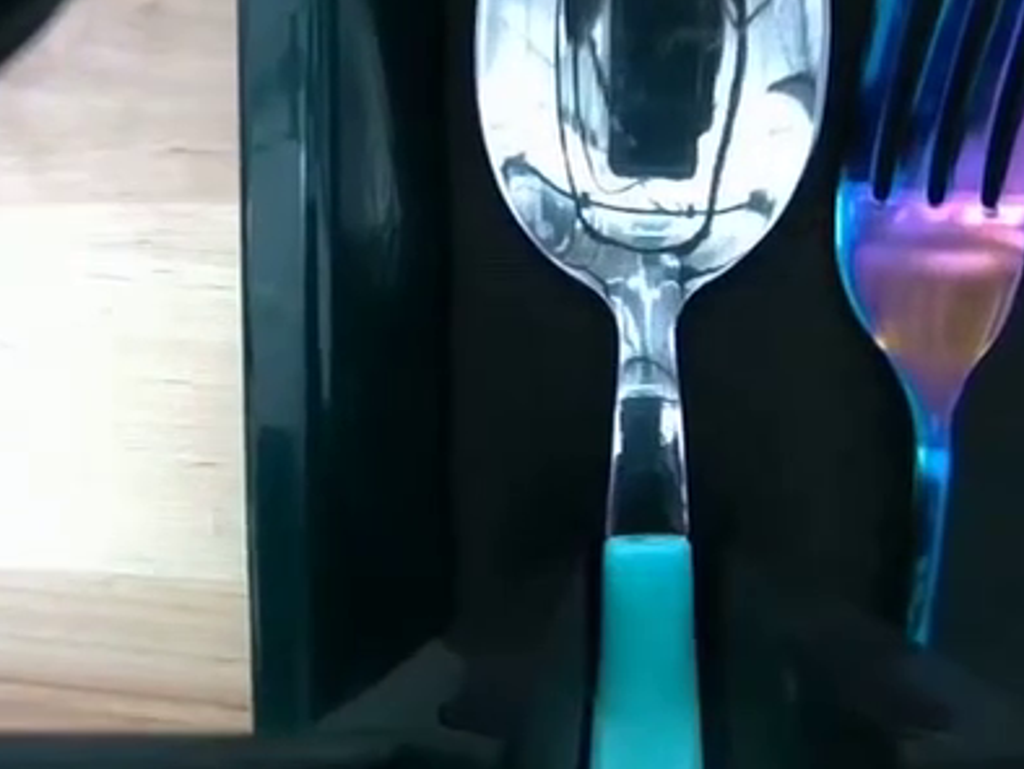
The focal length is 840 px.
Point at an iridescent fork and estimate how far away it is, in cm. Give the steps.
Pixel: (939, 292)
Edge pixels: (838, 253), (1012, 298)
Apparent span = sqrt((1012 - 838)**2 + (298 - 253)**2) = 180 px
Real span ~ 2.1 cm
Depth = focal length * real span / apparent span = 840 * 2.1 / 180 = 9.8 cm
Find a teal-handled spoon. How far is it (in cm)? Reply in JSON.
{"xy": [645, 110], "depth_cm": 9.2}
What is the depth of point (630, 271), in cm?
9.6
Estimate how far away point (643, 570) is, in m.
0.098
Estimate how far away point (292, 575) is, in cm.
9.2
